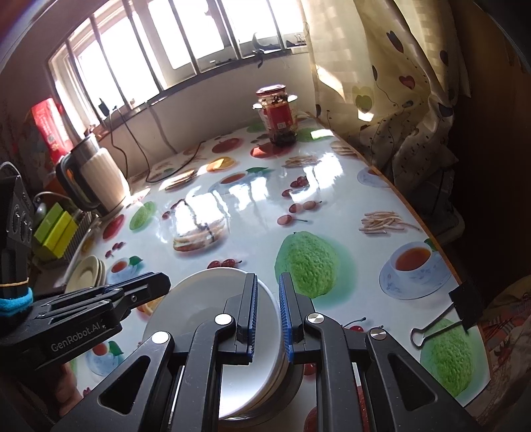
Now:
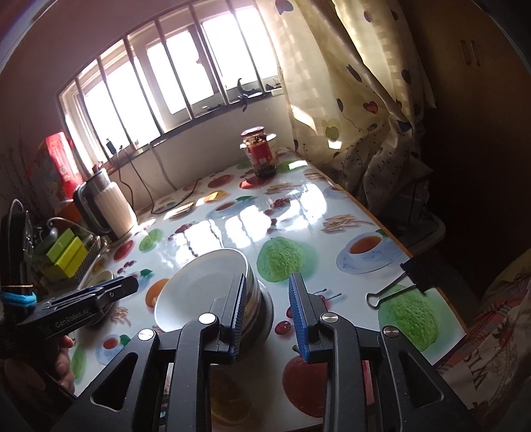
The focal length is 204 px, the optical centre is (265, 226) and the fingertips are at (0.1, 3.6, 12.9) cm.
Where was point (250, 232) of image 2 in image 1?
[265, 217]
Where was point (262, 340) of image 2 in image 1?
[289, 397]
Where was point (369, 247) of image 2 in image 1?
[417, 263]
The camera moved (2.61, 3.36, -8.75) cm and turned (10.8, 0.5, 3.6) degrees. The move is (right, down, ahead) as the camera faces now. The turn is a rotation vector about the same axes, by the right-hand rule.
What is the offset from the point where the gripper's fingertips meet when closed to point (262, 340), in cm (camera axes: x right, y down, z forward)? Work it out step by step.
Match in image 1: (289, 397)
Lens distortion: too large to triangulate
Estimated depth ≈ 16.8 cm
Right of the camera ≈ -0.3 cm
Down from the camera ≈ 10.6 cm
From the fingertips = (right, down, depth) − fingertips = (-0.3, 10.6, 16.8) − (0.1, 3.6, 12.9) = (-0.4, 7.0, 3.9) cm
Is that point where the fingertips would close? no
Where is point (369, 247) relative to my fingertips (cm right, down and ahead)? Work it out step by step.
Match in image 1: (417, 263)
Lens distortion: too large to triangulate
Estimated depth ≈ 25.8 cm
Right of the camera ≈ 14.5 cm
Down from the camera ≈ 2.9 cm
From the fingertips = (right, down, depth) − fingertips = (14.5, 2.9, 25.8) − (0.1, 3.6, 12.9) = (14.4, -0.7, 12.9) cm
Is that point where the fingertips would close? no
